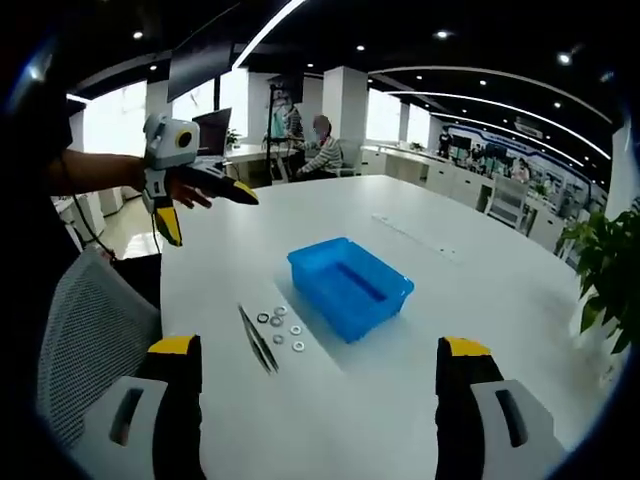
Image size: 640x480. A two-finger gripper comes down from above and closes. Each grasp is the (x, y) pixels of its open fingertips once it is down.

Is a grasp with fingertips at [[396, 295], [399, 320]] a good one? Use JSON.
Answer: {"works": false, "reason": "finger_hits_object"}

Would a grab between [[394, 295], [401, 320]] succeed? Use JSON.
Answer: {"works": false, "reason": "off_balance"}

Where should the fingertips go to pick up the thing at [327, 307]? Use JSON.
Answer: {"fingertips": [[363, 310], [389, 333]]}

